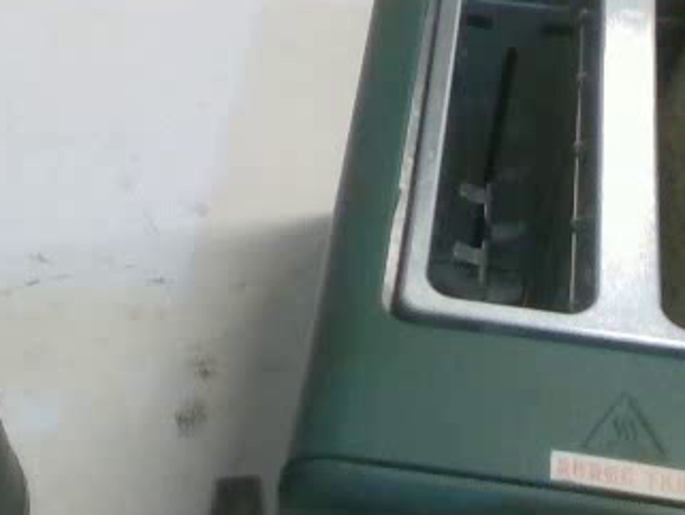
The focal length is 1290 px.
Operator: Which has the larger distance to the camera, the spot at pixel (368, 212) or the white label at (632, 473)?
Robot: The spot at pixel (368, 212).
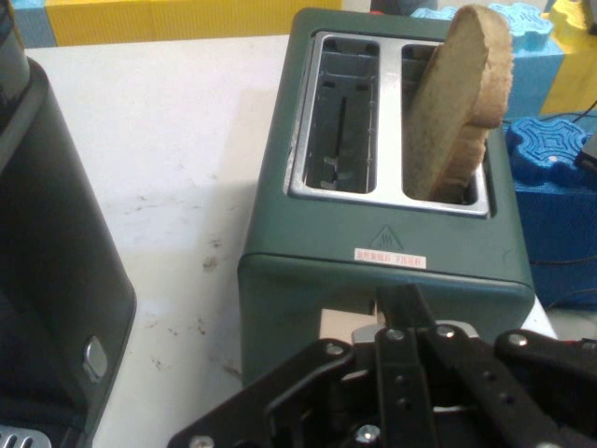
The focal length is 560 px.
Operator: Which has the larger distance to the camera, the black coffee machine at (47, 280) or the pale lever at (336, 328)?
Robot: The black coffee machine.
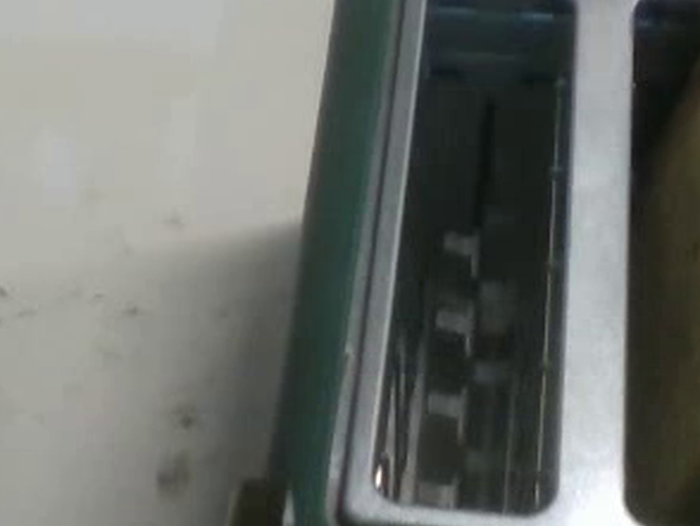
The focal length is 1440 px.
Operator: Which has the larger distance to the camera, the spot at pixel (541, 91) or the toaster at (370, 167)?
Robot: The spot at pixel (541, 91).
